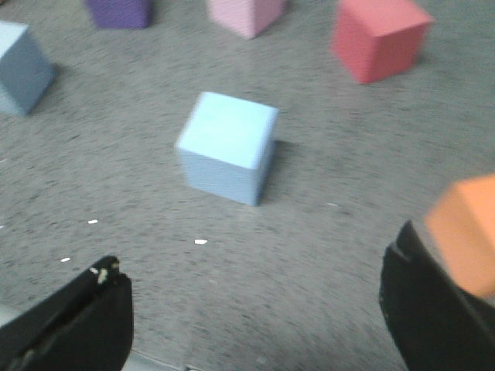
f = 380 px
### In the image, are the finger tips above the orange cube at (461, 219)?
no

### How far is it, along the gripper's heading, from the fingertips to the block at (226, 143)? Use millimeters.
roughly 171 millimeters

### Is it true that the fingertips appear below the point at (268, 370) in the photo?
no

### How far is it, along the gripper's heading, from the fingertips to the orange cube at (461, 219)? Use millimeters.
roughly 137 millimeters

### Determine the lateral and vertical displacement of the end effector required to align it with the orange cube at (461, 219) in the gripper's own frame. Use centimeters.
right: 14.2 centimeters, then down: 4.8 centimeters

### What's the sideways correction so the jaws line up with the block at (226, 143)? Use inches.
left: 0.7 inches

